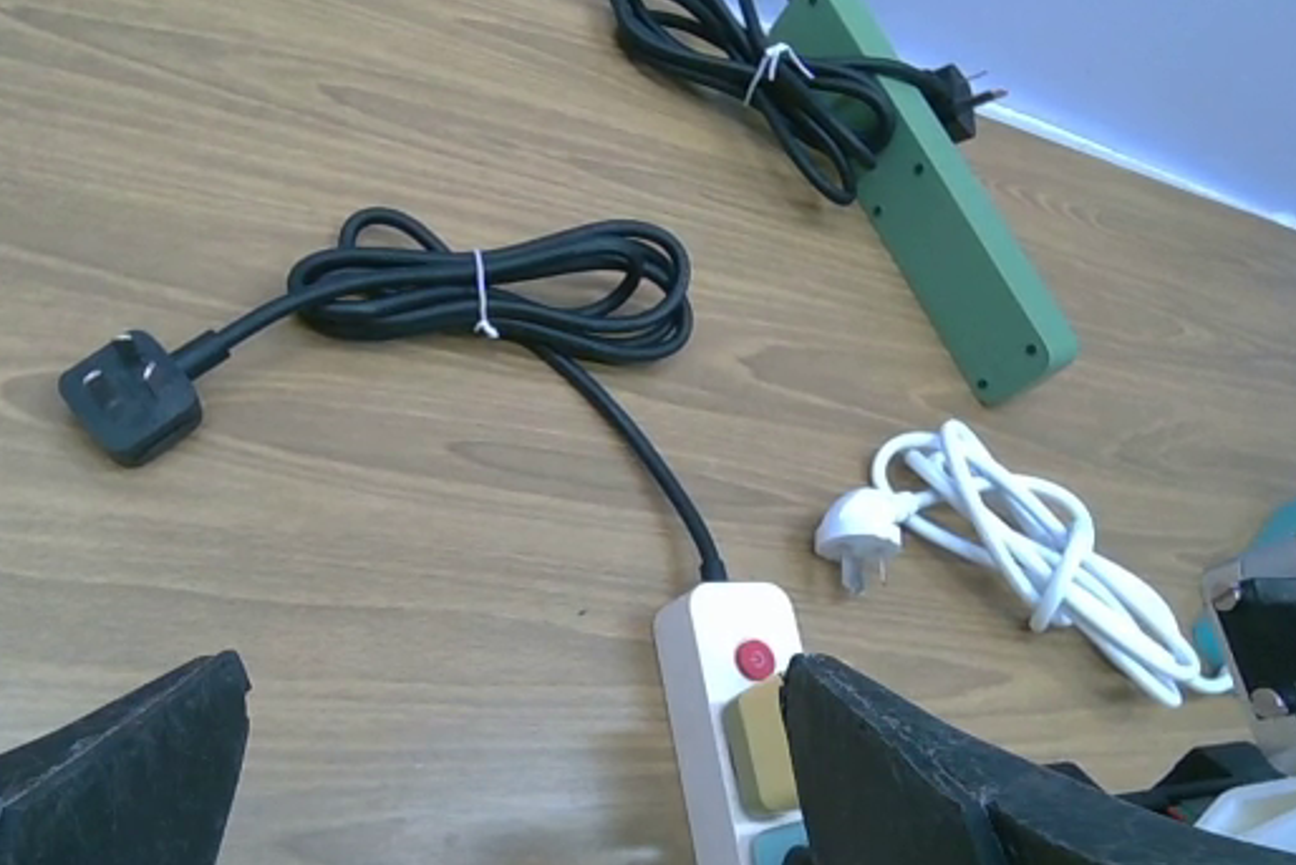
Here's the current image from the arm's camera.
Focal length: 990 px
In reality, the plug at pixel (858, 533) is 3.7 cm wide.
